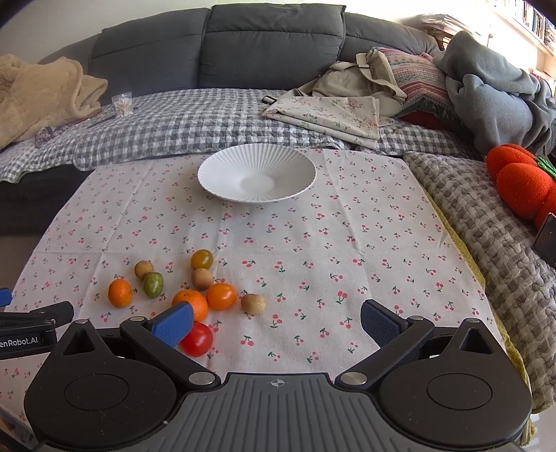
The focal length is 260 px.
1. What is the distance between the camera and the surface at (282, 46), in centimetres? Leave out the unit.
82.3
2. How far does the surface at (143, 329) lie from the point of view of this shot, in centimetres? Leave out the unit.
7.8
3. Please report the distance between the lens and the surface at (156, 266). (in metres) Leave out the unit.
0.338
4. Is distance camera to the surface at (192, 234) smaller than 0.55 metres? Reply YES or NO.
YES
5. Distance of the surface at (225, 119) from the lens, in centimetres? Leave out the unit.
60.2
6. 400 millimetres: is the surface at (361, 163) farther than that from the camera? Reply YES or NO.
YES
